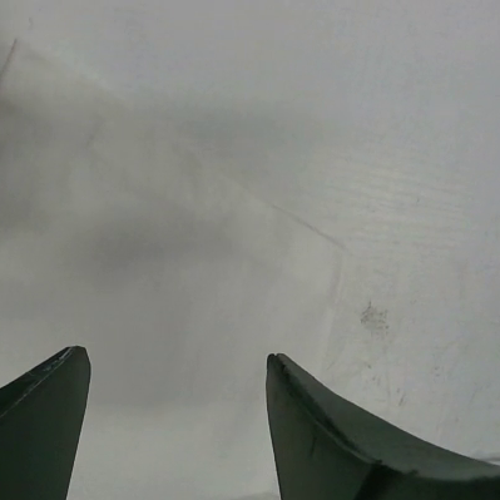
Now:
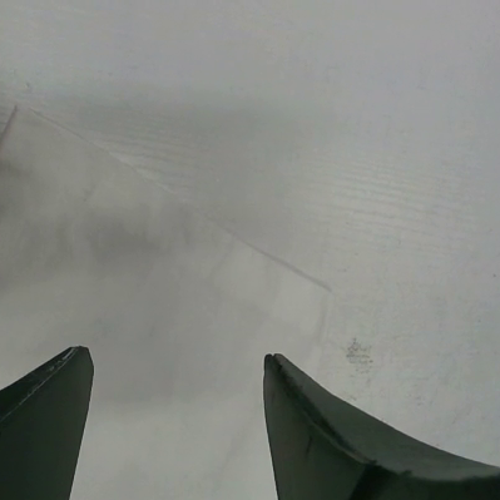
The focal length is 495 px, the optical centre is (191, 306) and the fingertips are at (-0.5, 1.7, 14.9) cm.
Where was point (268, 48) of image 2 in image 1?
out of view
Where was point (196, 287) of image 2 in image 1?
[204, 240]
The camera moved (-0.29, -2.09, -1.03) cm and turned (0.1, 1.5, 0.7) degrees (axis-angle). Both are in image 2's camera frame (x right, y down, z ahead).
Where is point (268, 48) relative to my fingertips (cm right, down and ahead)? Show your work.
Same point in image 1: out of view, so can't triangulate
Depth by eye ≈ 22.3 cm
Right of the camera ≈ 3.5 cm
Down from the camera ≈ -11.8 cm
Offset = (right, down, depth) − fingertips = (3.5, -11.8, 22.3) − (-0.5, 1.7, 14.9) = (4.0, -13.5, 7.4) cm
Would the fingertips close on that exact spot? no
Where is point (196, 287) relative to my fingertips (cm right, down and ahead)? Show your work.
Same point in image 1: (204, 240)
Lens distortion: small
With the camera's turn undone = (204, 240) rotated by (-0.1, -1.5, -0.7) degrees = (190, 241)
Shift in y = 241 − 287 = -46 px
Pixels from centre = 241 − 306 = -65 px
Depth = (focal length × move down − pixels from centre × move ahead) ÷ shift = (495 × (-2.09) − (-65) × (-1.03)) ÷ (-46) = (-1034.55 − 66.95) ÷ (-46) = -1101.5 ÷ (-46) = 23.9 cm
Right of the camera = (x − centre x) × depth ÷ focal length = (196 − 191) × 23.9 ÷ 495 = 0.2 cm
Down from the camera = (y − centre y) × depth ÷ focal length = (287 − 306) × 23.9 ÷ 495 = -0.9 cm
Offset = (right, down, depth) − fingertips = (0.2, -0.9, 23.9) − (-0.5, 1.7, 14.9) = (0.7, -2.6, 9.0) cm
Would the fingertips close on that exact spot? no
